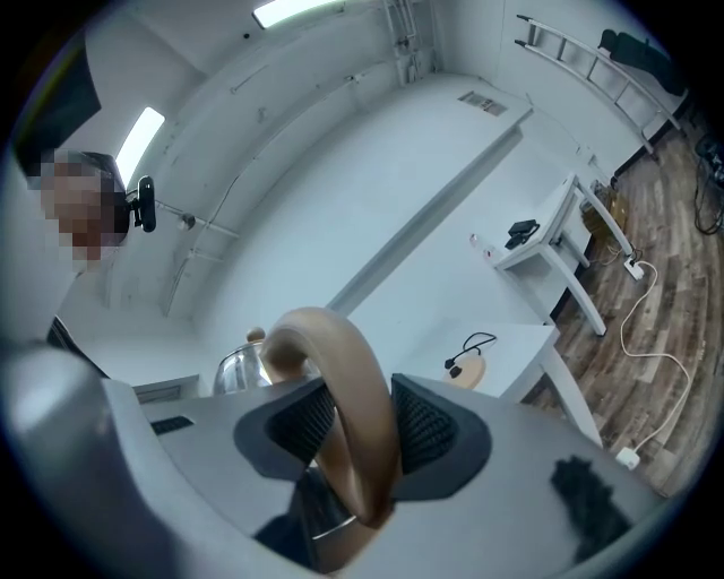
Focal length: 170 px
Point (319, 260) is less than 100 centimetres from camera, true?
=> nope
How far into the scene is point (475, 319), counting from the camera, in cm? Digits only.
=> 116.6
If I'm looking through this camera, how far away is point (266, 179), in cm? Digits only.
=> 162.3
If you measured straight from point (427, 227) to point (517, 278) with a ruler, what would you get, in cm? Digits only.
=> 84.3
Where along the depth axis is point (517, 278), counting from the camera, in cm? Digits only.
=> 106.4
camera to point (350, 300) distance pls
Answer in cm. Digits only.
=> 144.6
